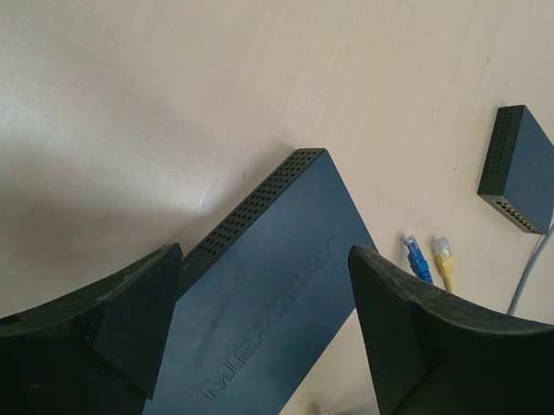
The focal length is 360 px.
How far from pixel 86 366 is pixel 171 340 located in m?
0.08

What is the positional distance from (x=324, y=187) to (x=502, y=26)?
0.32m

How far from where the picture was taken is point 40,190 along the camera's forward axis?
0.474 ft

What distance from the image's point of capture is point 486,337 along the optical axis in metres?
0.05

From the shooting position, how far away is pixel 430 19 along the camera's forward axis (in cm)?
29.2

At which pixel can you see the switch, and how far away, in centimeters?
(268,300), 18.8 centimeters

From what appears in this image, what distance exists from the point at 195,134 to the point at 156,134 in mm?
20

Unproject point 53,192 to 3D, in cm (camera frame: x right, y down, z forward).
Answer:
(-9.2, -0.6, 14.7)

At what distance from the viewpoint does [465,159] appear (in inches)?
13.74

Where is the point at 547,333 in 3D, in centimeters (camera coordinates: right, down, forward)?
(3.2, 1.5, 4.1)

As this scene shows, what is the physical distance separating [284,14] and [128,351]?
19.1cm

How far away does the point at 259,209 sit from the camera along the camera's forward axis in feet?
0.61

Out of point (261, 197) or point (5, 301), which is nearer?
point (5, 301)

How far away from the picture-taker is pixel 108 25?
0.15 meters

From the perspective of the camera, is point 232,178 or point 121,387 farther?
point 232,178

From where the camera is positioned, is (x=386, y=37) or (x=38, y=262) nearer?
(x=38, y=262)

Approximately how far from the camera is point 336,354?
0.863 ft

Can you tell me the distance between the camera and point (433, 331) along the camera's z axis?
0.230ft
